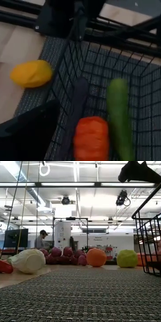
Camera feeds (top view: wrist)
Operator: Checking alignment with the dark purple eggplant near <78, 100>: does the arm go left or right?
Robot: Left.
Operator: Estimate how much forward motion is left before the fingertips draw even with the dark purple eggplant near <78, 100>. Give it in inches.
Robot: 7.5in.
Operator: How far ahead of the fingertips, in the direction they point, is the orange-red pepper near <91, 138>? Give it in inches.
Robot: 3.5in.
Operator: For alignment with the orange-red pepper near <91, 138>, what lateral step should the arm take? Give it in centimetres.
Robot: Left 2.5cm.
